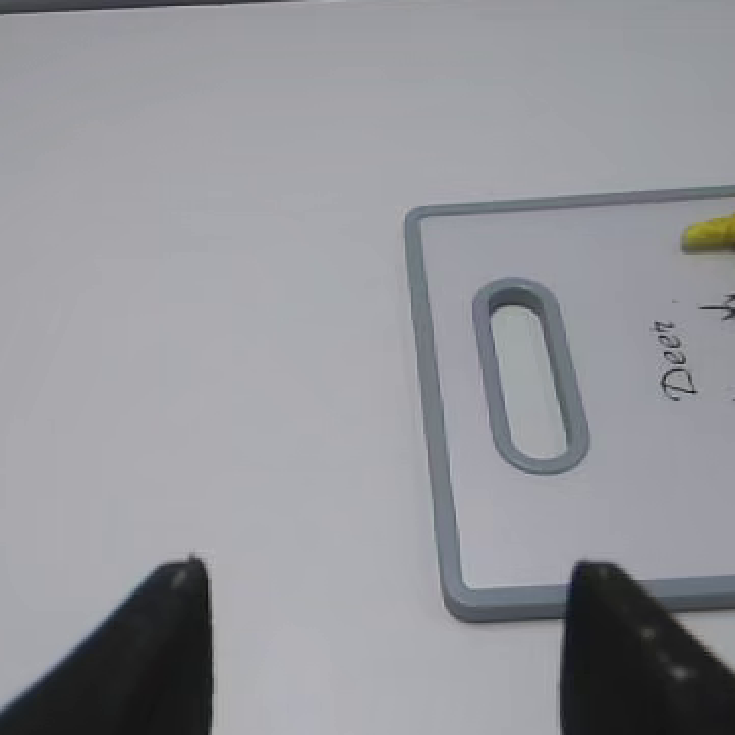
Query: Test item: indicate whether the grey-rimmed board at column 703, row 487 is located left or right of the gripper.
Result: Right
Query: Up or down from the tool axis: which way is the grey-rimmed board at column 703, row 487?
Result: Down
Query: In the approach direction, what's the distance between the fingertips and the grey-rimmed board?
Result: Around 0.261 m
